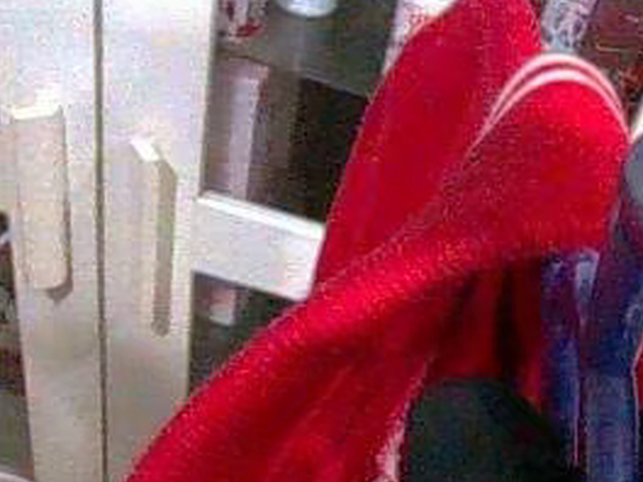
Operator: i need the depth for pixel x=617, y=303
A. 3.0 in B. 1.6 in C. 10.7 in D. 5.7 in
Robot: A.
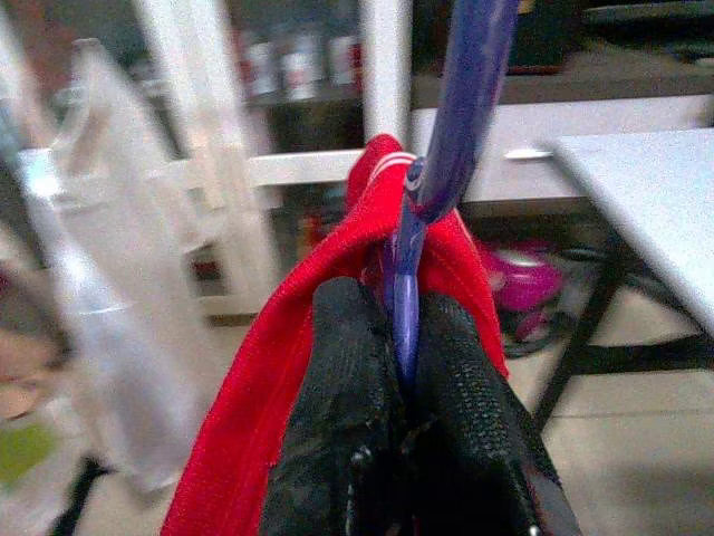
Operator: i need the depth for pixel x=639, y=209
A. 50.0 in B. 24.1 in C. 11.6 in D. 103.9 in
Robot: C.
